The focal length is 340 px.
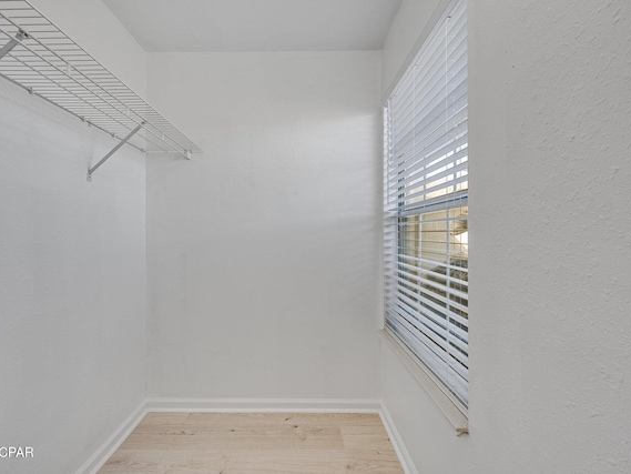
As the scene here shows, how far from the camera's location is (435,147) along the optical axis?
4.52ft

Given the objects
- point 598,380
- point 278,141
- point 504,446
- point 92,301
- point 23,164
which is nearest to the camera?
point 598,380

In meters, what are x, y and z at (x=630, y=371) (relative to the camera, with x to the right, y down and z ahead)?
(0.47, 0.20, 0.52)

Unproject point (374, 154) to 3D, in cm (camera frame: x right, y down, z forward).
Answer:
(37, -52, 216)

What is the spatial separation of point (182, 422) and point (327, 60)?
2369 millimetres

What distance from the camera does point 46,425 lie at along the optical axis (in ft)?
4.21

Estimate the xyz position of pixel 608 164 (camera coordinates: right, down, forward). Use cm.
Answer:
(47, -12, 55)

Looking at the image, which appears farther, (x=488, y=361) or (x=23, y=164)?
(x=23, y=164)

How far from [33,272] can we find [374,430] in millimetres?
1820

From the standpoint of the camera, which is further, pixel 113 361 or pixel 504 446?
pixel 113 361

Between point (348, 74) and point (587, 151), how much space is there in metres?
1.80

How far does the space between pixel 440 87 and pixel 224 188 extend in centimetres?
137

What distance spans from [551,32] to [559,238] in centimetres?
40

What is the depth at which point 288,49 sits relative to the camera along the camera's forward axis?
2108 mm

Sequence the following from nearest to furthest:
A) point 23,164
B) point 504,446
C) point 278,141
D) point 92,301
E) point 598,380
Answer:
1. point 598,380
2. point 504,446
3. point 23,164
4. point 92,301
5. point 278,141

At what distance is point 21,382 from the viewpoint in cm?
118

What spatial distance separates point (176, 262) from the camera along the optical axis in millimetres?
2137

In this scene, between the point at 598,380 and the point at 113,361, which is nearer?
the point at 598,380

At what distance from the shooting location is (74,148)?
4.75ft

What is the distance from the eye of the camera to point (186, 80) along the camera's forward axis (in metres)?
2.13

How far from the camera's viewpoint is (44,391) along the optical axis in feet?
4.19

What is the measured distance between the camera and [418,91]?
1532mm

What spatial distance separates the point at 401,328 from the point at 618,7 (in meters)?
1.56
